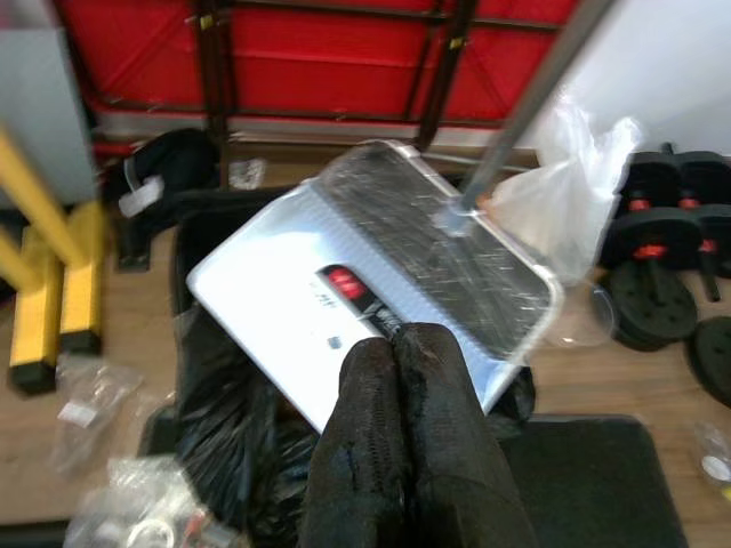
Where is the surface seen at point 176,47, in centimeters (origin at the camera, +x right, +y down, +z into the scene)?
(-32.1, -37.3, 75.2)

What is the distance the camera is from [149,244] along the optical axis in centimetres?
93.6

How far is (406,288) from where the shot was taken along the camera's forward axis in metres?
0.370

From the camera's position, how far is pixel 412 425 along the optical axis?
0.068 m

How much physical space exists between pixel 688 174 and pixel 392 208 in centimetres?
97.4

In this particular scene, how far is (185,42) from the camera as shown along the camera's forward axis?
748mm

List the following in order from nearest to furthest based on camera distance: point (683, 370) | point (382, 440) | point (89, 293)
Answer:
point (382, 440), point (89, 293), point (683, 370)

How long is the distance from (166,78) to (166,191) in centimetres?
22.6

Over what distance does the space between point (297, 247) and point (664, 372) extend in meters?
0.931

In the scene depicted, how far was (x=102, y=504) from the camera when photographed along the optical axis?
2.155 feet

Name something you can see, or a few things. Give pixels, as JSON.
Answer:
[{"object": "white casing", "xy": [287, 309]}]

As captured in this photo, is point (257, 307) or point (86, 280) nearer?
point (257, 307)

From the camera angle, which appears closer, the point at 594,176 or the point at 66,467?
the point at 66,467

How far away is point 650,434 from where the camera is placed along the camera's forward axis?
0.897 meters

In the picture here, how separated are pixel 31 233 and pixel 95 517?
0.517 meters

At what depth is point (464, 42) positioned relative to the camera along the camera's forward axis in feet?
2.403

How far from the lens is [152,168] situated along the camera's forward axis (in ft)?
3.056

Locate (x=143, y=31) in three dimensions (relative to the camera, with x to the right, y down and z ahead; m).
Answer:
(-0.362, -0.385, 0.725)
